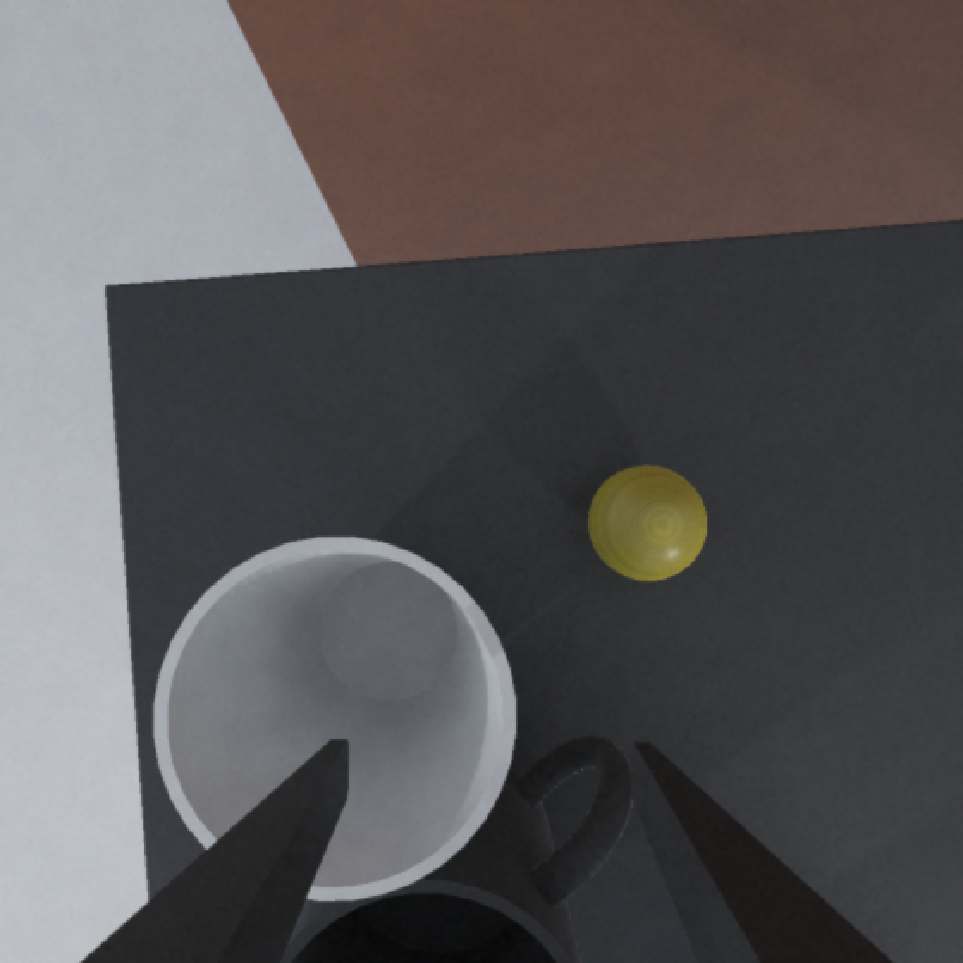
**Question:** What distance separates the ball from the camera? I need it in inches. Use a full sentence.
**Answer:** The depth of the ball is 8.0 inches.

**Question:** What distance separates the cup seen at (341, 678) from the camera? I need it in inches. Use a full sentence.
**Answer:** The depth of the cup seen at (341, 678) is 9.3 inches.

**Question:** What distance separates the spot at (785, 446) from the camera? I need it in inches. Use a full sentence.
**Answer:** The depth of the spot at (785, 446) is 9.6 inches.

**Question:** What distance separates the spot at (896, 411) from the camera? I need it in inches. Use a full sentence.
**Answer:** The depth of the spot at (896, 411) is 9.7 inches.

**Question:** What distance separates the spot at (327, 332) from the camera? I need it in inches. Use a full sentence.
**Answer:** The depth of the spot at (327, 332) is 9.6 inches.

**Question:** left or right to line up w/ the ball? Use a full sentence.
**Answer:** Relative to my fingers, the ball is on my right.

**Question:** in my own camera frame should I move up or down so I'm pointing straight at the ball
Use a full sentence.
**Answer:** For the jaws to point directly at the ball, the camera frame direction is up.

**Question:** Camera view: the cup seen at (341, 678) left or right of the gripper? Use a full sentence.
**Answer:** To bring the tool in line with the cup seen at (341, 678), nudge it left.

